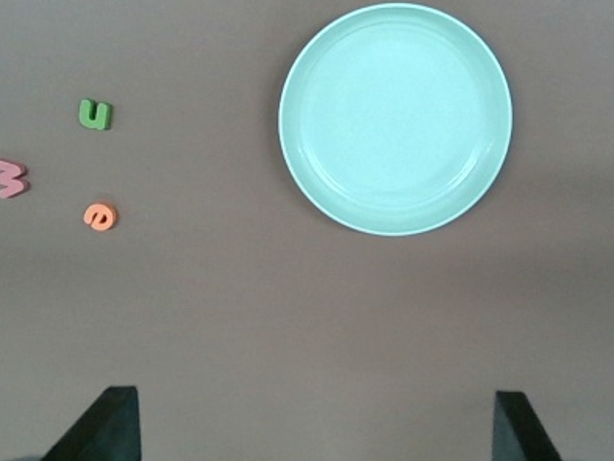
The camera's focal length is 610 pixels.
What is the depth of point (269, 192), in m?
0.55
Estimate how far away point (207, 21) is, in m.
0.51
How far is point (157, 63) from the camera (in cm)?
52.2
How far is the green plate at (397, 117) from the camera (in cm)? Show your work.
Physical size ≈ 19.8 cm
Opposite edges: (278, 119), (511, 119)
Apparent size = 511 - 278 = 233 px
Distance = focal length * physical size / apparent size = 610 * 19.8 / 233 = 51.8 cm
